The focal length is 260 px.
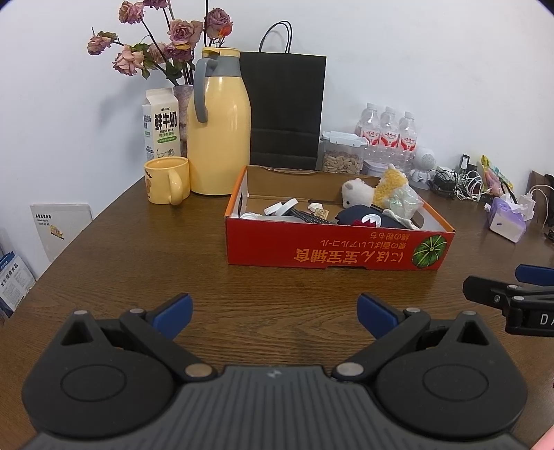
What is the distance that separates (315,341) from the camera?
0.243 meters

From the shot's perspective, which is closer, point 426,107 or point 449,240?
point 449,240

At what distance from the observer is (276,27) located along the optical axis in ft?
1.840

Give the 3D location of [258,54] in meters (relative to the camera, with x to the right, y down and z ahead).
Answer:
(-0.042, -0.433, 0.526)

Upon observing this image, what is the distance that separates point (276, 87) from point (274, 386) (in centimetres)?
63.9

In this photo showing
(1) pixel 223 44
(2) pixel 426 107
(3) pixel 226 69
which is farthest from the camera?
(2) pixel 426 107

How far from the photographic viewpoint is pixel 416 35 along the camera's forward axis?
54.1 cm

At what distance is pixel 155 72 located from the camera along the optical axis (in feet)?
2.006

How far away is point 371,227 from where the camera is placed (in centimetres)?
30.7

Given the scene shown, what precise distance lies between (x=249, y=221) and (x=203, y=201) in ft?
0.800

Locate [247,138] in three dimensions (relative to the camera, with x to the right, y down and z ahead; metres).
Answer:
(-0.060, -0.199, 0.528)

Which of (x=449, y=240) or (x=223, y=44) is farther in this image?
(x=223, y=44)

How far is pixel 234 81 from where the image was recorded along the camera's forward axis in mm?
455

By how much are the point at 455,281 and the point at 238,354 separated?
336 millimetres

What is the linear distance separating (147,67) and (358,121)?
23.70 inches

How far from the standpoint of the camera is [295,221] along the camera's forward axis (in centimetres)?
36.2

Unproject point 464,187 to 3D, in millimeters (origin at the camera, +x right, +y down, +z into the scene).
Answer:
(649, -149, 708)

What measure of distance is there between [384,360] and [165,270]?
313 millimetres

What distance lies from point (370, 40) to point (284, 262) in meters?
0.698

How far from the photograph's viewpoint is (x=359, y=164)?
2.061 feet

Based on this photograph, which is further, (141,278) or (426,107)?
(426,107)

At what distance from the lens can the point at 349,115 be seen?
693 mm

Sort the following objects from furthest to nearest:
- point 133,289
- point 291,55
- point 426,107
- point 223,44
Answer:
point 426,107
point 223,44
point 291,55
point 133,289
